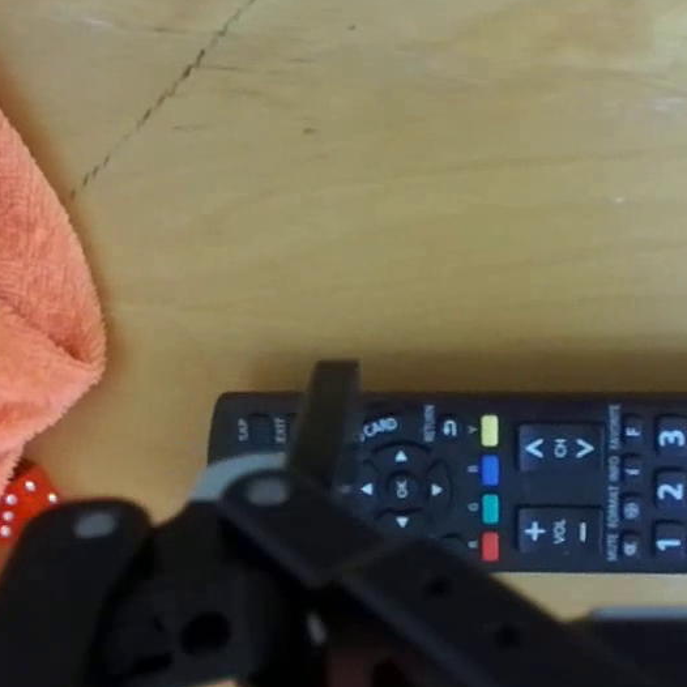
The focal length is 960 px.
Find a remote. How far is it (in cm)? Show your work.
Position in the image: (550, 482)
Edges: (638, 396), (638, 571)
Span in pixels = 571 - 396 = 175 px
True span: about 4.8 cm
Distance from the camera = focal length * true span / span in pixels = 960 * 4.8 / 175 = 26.3 cm
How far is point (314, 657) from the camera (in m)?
0.105
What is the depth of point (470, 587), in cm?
9.1
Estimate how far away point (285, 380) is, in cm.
28.1
